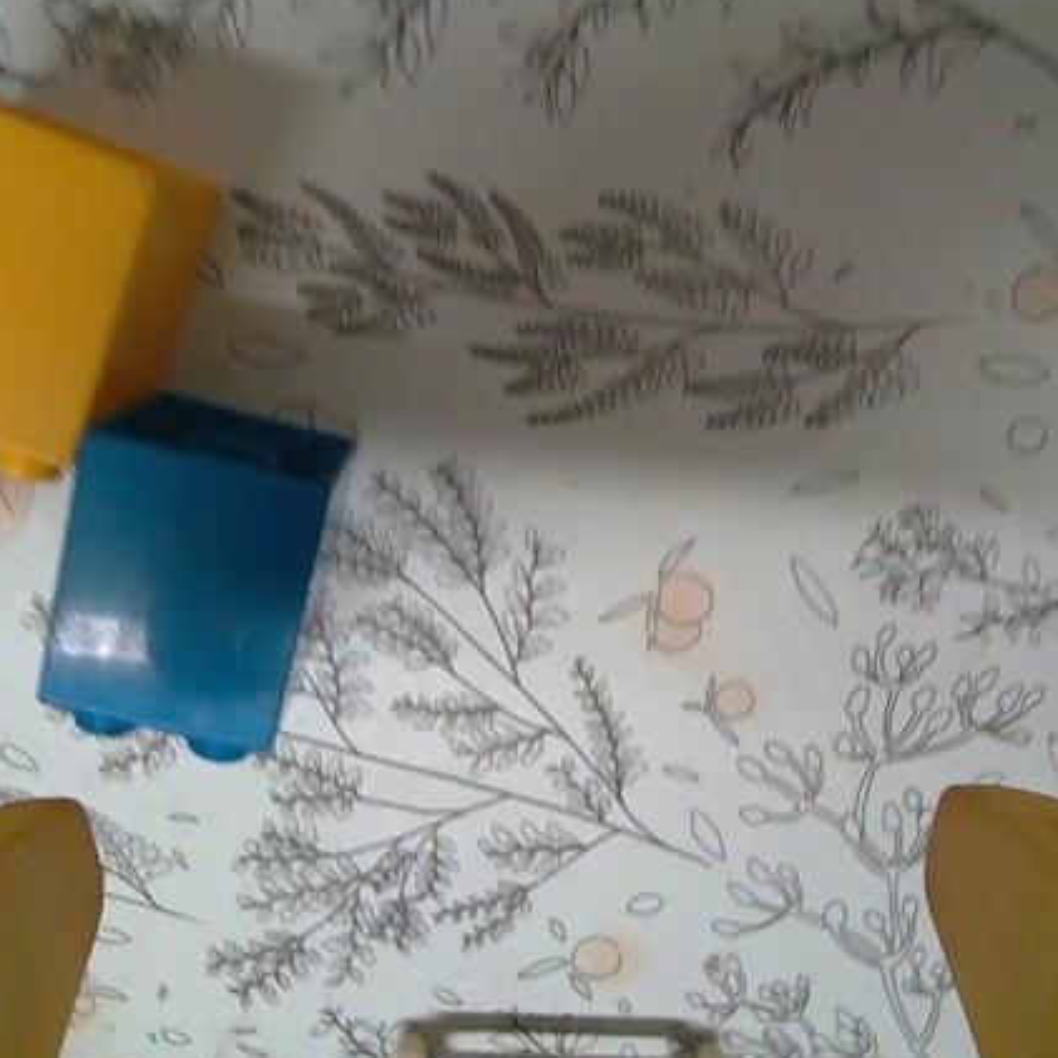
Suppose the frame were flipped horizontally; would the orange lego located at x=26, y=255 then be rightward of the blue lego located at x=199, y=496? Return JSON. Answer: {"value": "yes"}
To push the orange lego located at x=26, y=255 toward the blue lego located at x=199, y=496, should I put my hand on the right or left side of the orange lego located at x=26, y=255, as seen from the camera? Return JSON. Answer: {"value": "left"}
